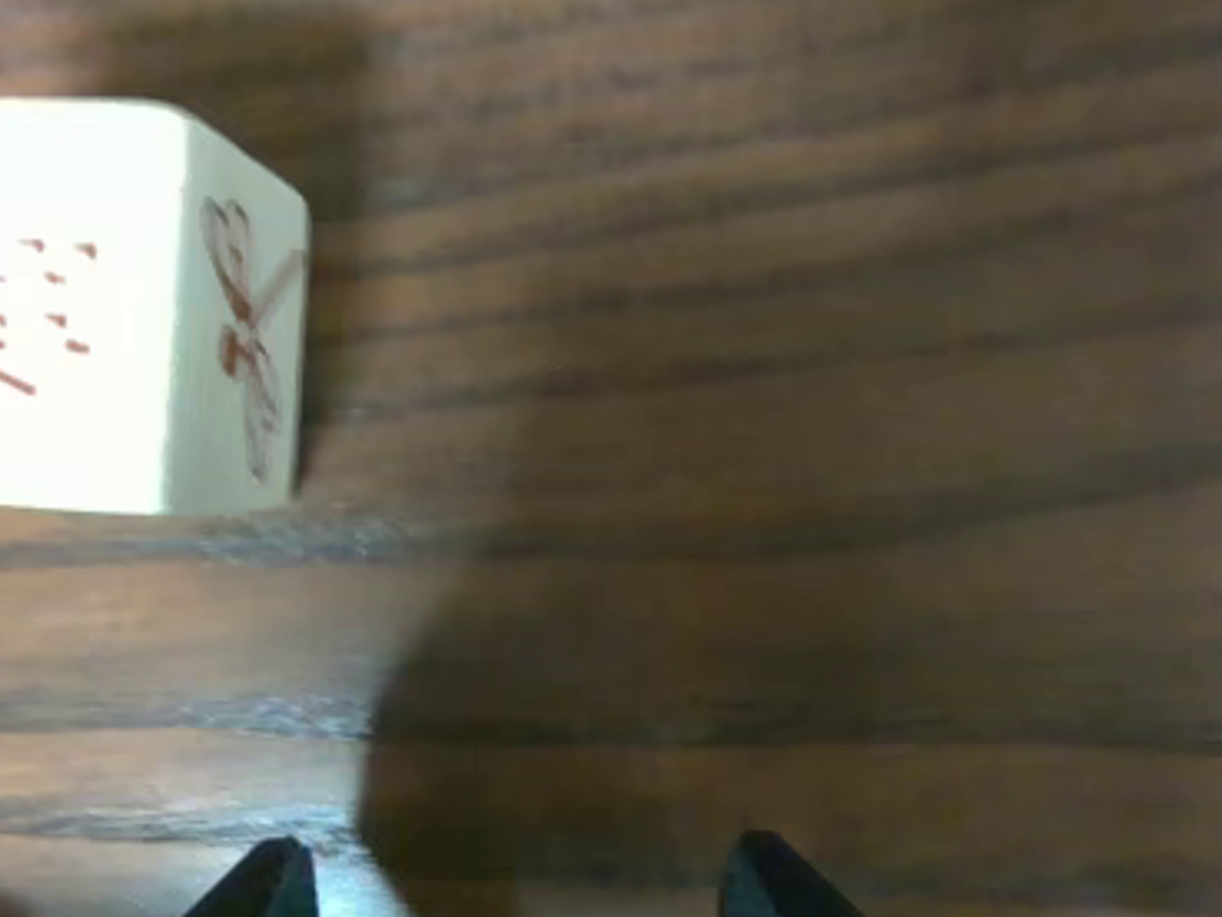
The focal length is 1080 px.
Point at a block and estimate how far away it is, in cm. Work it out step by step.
Pixel: (61, 240)
Edges: (53, 507), (71, 102)
Span in the image = sqrt((71 - 53)^2 + (507 - 102)^2) = 405 px
Physical span ≈ 3.1 cm
Distance = focal length * physical span / span in the image = 1080 * 3.1 / 405 = 8.3 cm
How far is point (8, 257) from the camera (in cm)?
8.1
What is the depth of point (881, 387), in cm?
10.1
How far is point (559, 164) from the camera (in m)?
0.105
